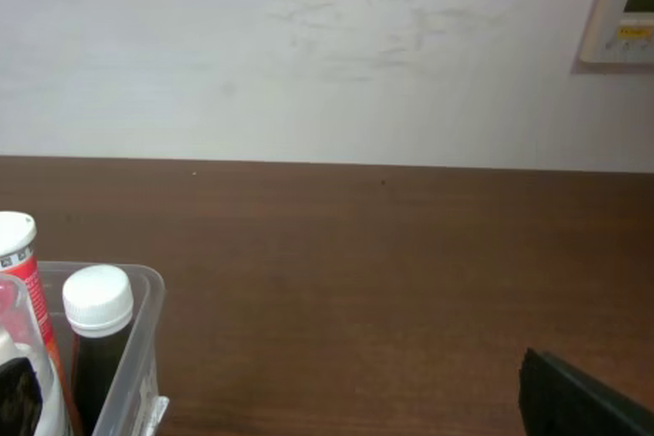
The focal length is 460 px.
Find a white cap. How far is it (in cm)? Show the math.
Pixel: (98, 301)
Edge pixels: (91, 266), (105, 335)
Size in pixels = √((105 − 91)² + (335 − 266)²) = 70 px
Real size ≈ 3.3 cm
Depth = focal length × real size ÷ size in pixels = 460 × 3.3 ÷ 70 = 21.7 cm
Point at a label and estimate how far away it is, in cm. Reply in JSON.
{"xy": [629, 31], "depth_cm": 54.3}
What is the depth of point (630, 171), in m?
0.630
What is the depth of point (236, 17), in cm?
56.8
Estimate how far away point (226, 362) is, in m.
0.319
